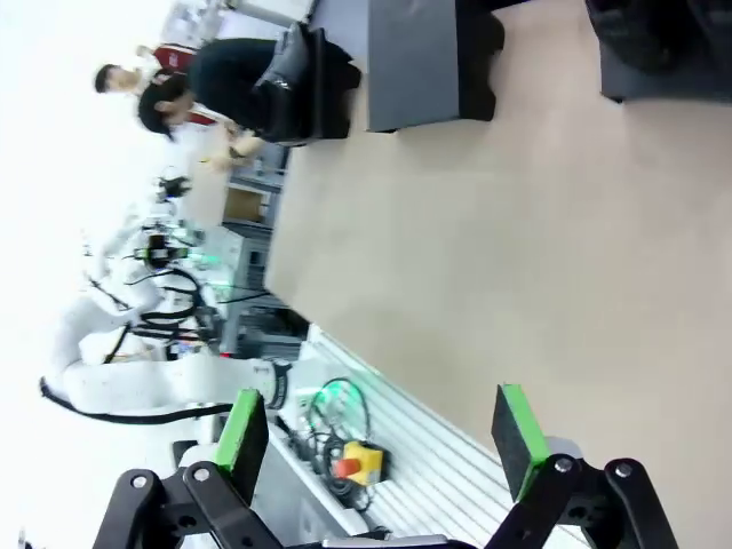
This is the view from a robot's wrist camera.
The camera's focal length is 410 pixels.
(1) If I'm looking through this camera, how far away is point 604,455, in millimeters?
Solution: about 327 mm
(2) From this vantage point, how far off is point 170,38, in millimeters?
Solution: about 3662 mm
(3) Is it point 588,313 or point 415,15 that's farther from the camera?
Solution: point 415,15
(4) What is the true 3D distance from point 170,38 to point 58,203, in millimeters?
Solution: about 2160 mm
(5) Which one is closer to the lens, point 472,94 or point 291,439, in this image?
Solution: point 472,94
